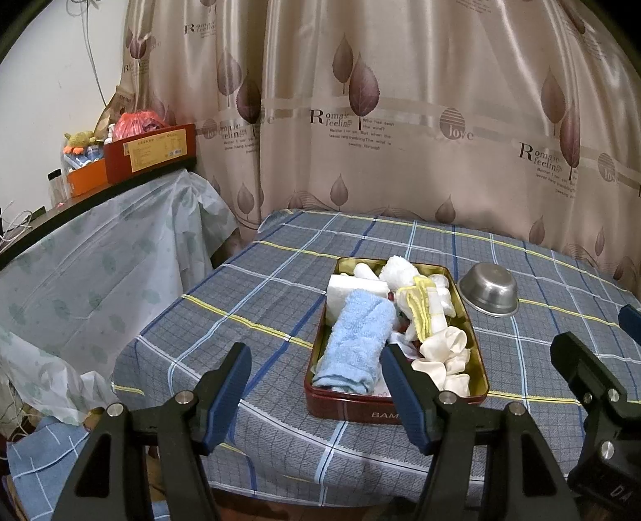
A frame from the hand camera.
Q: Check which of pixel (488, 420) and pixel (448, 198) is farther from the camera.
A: pixel (448, 198)
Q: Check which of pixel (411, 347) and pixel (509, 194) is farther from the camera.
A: pixel (509, 194)
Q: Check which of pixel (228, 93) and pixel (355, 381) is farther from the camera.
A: pixel (228, 93)
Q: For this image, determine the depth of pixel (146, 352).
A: roughly 275mm
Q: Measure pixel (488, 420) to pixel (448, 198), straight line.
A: roughly 591mm
